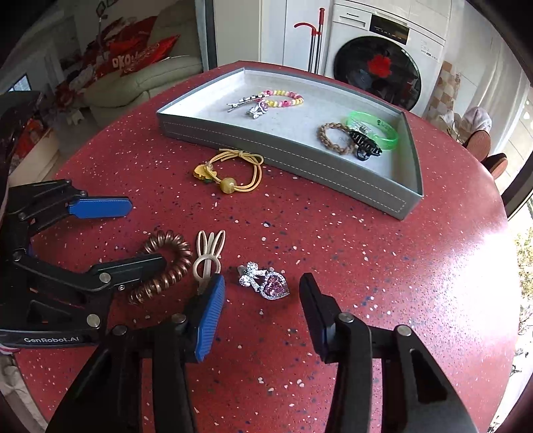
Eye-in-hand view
In image terms, the vertical direction the grey jewelry tray at <387, 182> must move to reach the sparkly fish clip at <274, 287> is down.
Left/right direction to push the sparkly fish clip to the grey jewelry tray at <387, 182>: right.
